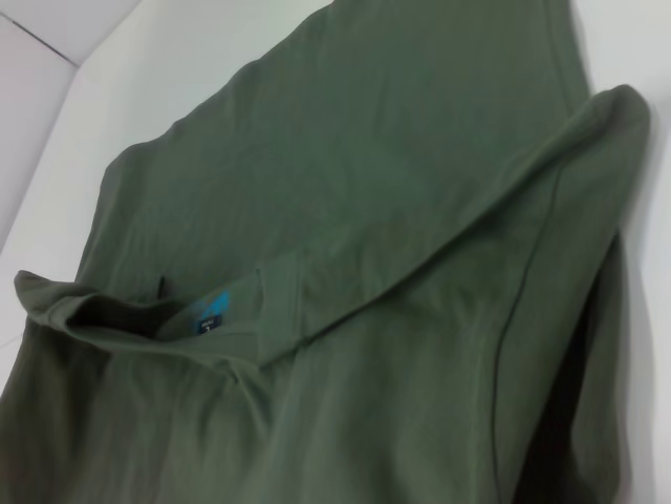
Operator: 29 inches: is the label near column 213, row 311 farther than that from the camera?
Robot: No.
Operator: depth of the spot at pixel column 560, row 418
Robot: 22.7 centimeters.
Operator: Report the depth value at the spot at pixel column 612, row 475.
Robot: 20.6 centimeters.
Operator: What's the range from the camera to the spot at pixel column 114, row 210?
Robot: 66.4 centimeters.
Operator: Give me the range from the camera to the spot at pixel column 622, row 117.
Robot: 26.3 centimeters.
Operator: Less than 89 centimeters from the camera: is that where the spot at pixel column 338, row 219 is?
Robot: Yes.
